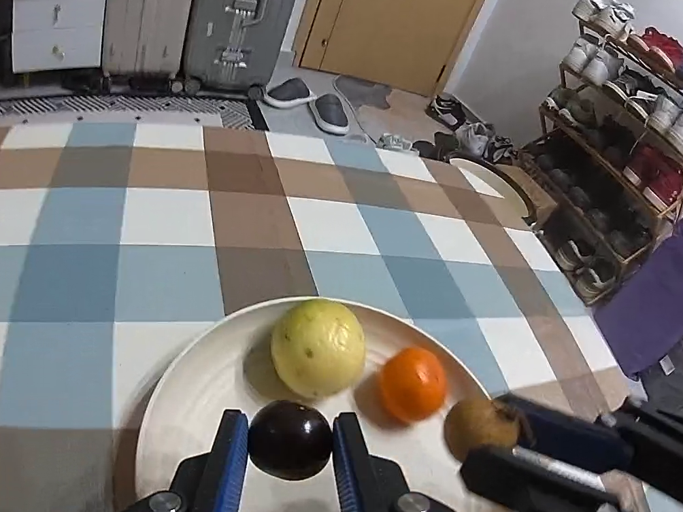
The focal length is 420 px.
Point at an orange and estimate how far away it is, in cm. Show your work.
Location: (414, 383)
Edges: (377, 401), (445, 370)
Size in the image = √((445 − 377)² + (401 − 370)²) = 75 px
Actual size ≈ 4.3 cm
Depth = focal length × actual size / size in the image = 420 × 4.3 / 75 = 24.1 cm
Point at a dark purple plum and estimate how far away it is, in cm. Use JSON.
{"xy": [290, 441], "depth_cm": 12.3}
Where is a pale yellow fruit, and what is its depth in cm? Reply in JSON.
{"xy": [317, 348], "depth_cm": 20.0}
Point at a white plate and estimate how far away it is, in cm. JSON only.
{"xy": [193, 406], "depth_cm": 20.5}
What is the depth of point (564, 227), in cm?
139.5
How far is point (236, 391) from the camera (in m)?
0.22
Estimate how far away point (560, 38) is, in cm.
145.8
